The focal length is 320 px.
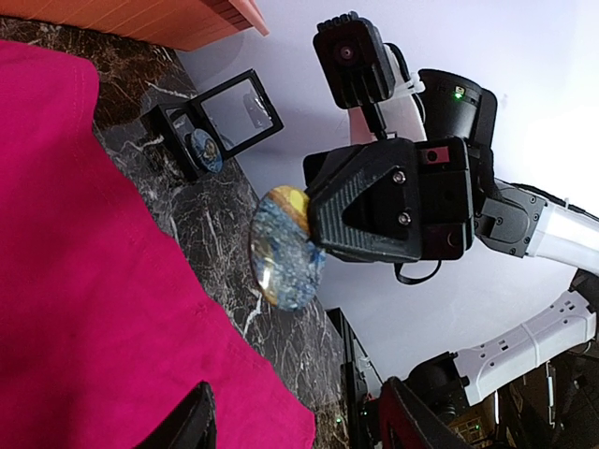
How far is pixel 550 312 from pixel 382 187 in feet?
1.136

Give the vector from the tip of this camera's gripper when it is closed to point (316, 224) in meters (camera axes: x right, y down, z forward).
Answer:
(0.007, -0.055, 0.024)

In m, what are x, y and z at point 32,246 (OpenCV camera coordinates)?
(-0.100, 0.008, 0.096)

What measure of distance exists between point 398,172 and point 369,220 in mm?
30

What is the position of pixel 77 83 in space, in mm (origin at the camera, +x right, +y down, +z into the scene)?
(-102, -68, 119)

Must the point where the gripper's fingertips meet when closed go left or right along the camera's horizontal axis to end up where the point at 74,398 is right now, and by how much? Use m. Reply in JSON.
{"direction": "left", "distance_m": 0.082}

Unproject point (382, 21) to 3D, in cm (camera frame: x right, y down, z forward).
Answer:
(12.4, -27.9, 36.5)

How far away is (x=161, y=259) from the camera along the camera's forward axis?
0.173 m

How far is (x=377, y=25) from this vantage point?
369 mm

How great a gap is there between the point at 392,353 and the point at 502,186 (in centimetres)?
46.9

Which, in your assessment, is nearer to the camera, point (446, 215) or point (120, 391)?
point (120, 391)

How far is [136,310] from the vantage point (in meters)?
0.140

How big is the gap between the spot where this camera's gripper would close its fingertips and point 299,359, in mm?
225

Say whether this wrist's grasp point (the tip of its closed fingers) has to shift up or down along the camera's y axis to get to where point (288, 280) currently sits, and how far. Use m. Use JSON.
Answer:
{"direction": "up", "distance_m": 0.036}

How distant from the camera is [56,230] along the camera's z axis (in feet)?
0.363

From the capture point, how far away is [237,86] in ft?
0.960

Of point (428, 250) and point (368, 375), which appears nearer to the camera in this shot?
point (428, 250)

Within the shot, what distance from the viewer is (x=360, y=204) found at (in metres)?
0.167

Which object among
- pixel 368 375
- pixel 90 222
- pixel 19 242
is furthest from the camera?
pixel 368 375

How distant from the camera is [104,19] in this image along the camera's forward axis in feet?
0.520

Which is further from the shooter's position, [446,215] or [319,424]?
[319,424]

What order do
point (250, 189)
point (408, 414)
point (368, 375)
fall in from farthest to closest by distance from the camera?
point (368, 375) → point (250, 189) → point (408, 414)

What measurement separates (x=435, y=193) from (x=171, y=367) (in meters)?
0.166

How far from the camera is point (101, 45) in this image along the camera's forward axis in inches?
7.39

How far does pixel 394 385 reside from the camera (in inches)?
3.23

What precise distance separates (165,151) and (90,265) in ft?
0.427

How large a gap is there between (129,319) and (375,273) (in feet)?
1.460
